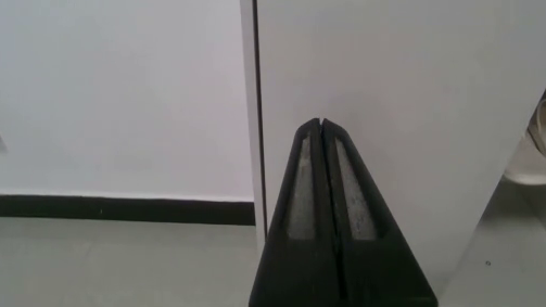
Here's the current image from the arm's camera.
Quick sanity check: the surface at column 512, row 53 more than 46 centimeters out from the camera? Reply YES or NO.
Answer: NO
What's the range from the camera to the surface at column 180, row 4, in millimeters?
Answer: 568
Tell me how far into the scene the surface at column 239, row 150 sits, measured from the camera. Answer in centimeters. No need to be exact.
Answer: 74
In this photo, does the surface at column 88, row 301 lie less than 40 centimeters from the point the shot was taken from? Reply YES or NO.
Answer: NO
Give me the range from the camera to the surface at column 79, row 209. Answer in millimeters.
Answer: 868
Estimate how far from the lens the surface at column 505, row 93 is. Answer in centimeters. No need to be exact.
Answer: 31
